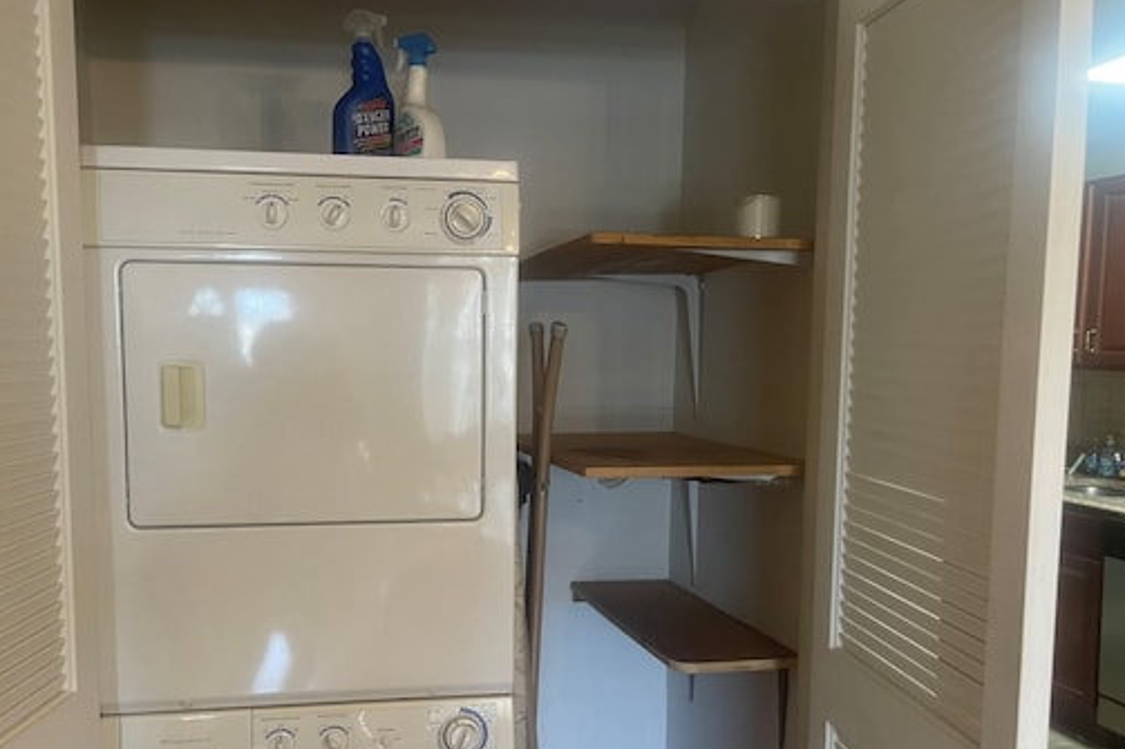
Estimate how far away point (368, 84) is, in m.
1.73
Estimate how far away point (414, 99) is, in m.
1.74
